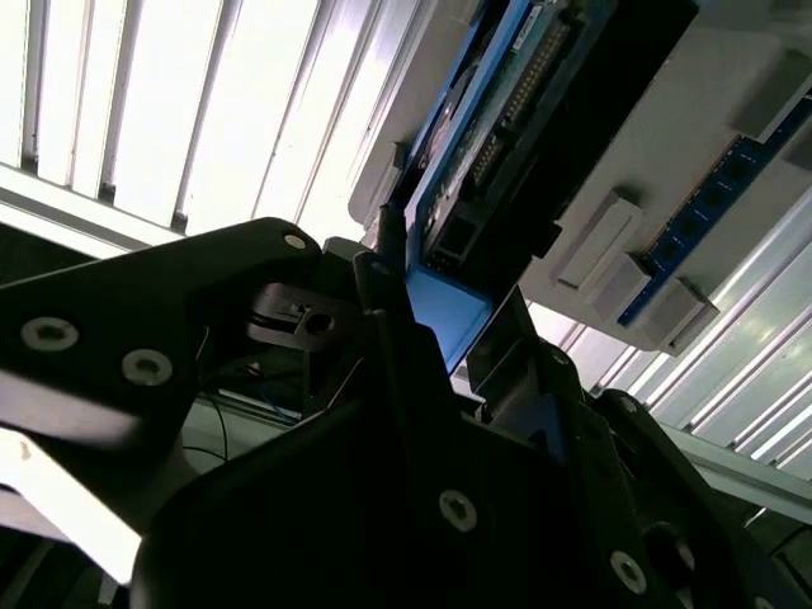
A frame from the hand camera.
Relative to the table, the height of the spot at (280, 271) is 16.8 cm.
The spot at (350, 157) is 0.0 cm above the table.
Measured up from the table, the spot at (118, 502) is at 21.8 cm.
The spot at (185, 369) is 20.4 cm above the table.
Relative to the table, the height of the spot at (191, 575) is 22.7 cm.
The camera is 25.5 cm above the table.
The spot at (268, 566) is 22.4 cm above the table.
